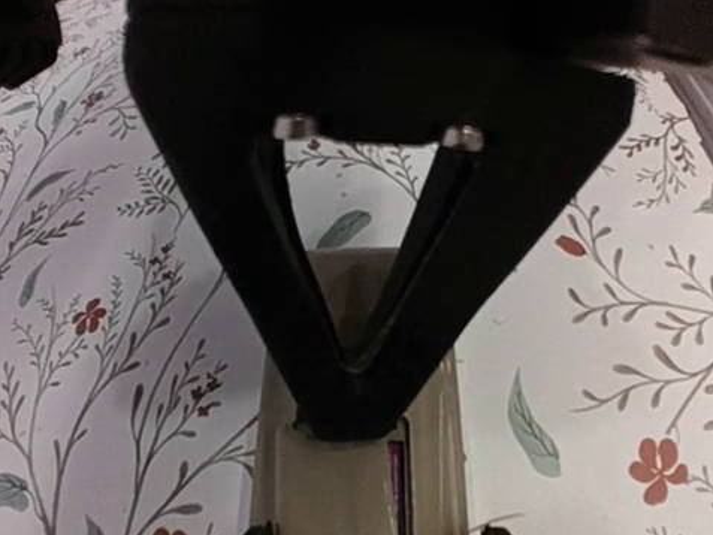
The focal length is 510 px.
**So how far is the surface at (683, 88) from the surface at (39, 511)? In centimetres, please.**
34 centimetres

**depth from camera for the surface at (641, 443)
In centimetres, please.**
Maybe 12 centimetres.

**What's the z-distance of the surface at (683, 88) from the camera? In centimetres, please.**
Depth: 23 centimetres.

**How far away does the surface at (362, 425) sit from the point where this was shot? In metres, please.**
Looks like 0.10 metres.

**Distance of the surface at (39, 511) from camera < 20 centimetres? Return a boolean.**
True

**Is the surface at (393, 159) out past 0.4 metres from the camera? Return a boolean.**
False

